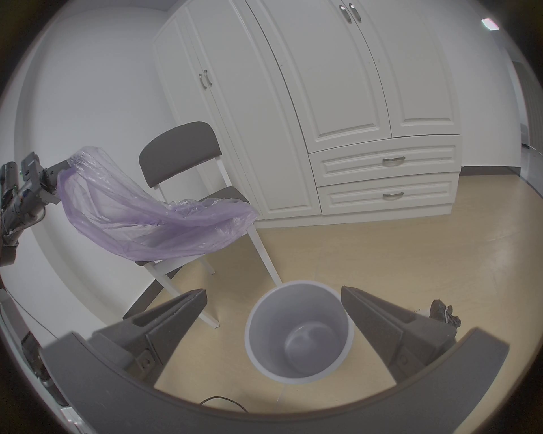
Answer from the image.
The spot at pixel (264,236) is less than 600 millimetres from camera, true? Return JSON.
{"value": false}

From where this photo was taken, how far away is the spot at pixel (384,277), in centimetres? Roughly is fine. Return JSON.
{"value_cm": 46}

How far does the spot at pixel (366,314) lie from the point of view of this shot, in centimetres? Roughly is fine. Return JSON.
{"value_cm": 6}

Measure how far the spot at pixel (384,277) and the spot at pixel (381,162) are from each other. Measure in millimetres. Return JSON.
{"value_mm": 499}

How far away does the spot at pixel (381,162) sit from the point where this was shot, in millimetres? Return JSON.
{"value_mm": 553}

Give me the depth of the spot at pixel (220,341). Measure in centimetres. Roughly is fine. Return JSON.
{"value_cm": 46}

